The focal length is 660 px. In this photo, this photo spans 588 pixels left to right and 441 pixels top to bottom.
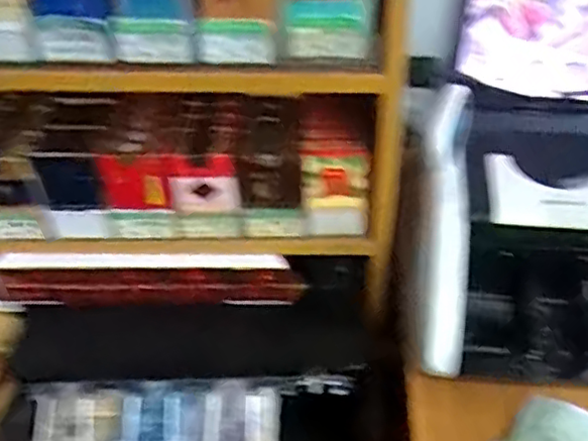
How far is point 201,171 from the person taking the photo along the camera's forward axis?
0.587m

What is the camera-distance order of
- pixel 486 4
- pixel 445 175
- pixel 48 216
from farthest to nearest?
pixel 486 4, pixel 48 216, pixel 445 175

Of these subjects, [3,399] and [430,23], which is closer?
[3,399]

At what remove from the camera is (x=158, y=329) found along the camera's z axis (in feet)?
2.284

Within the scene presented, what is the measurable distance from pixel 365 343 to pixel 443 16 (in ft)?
1.437

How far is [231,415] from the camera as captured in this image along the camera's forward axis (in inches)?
24.34

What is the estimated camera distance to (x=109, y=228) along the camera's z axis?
0.637 m

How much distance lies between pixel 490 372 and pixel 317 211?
0.698ft

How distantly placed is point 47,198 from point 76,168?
48mm

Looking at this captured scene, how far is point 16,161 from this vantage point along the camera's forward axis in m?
0.593

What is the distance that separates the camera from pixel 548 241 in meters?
0.602

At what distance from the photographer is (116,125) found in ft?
2.052

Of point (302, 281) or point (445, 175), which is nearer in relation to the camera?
point (445, 175)

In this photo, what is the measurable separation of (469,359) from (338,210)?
0.179m

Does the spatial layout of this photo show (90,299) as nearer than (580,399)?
No

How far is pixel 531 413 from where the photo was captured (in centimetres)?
55.7

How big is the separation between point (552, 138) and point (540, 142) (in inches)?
0.51

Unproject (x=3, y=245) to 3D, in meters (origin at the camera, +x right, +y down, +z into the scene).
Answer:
(-0.277, 0.024, 0.649)

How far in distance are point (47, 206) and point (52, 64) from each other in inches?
5.55

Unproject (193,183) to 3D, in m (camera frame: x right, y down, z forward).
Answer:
(-0.090, -0.034, 0.598)

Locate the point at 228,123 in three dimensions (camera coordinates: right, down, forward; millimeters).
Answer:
(-62, -92, 627)

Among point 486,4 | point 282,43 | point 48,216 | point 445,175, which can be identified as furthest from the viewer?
point 486,4

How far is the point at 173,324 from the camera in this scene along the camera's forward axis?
686mm
